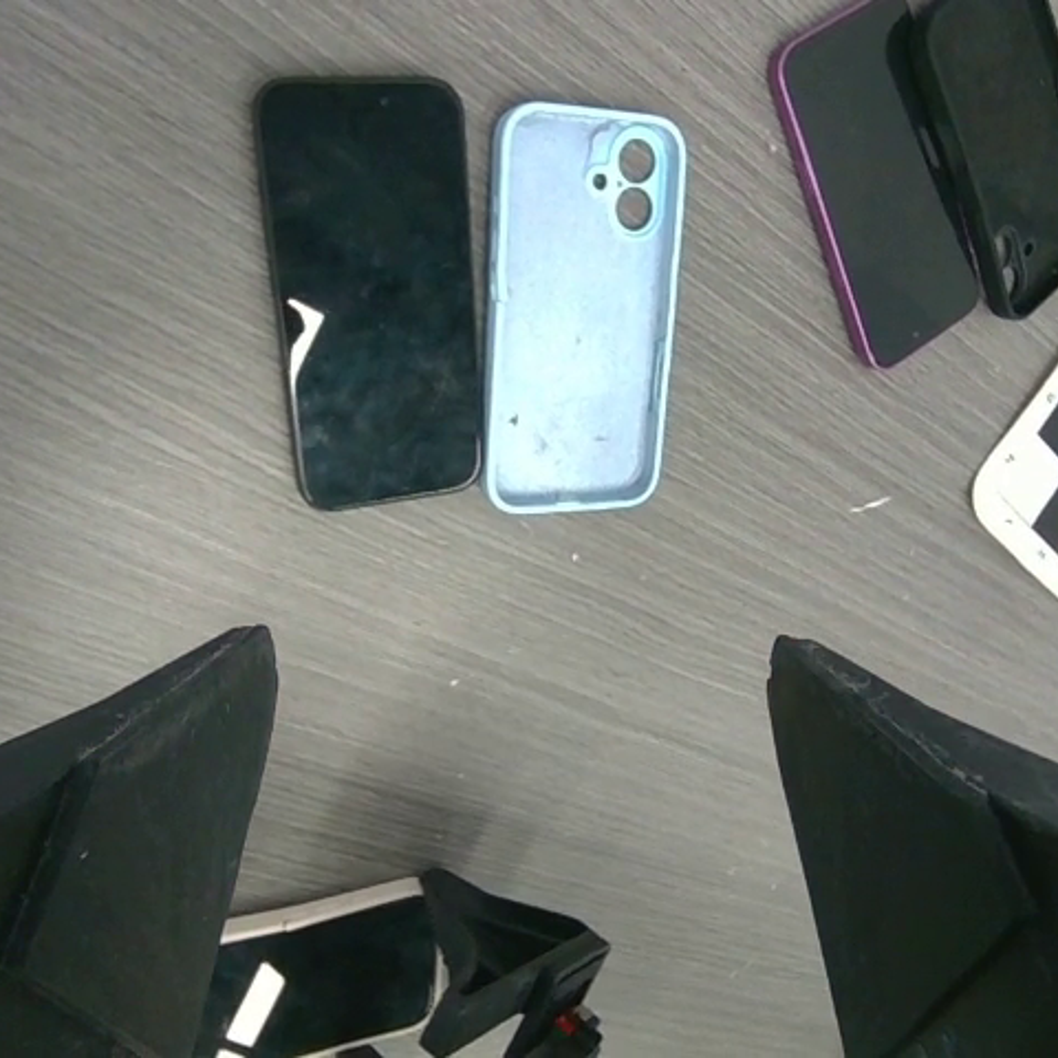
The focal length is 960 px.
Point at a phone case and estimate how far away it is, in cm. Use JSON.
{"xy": [585, 263], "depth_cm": 36.6}
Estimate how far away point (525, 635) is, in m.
0.409
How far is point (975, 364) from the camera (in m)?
0.467
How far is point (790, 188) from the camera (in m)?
0.396
